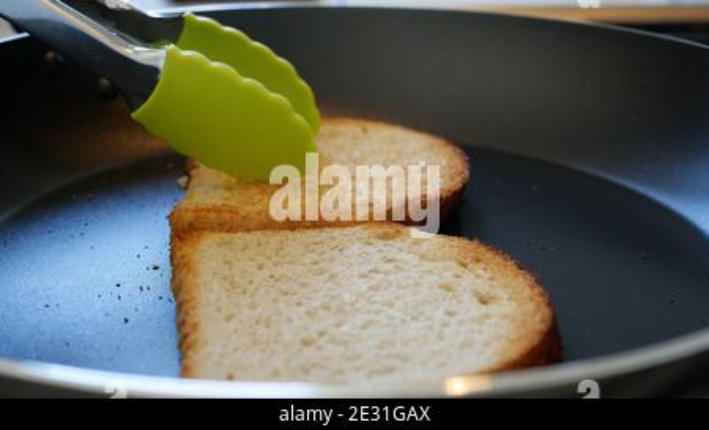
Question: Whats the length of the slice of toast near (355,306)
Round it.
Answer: 11 centimetres

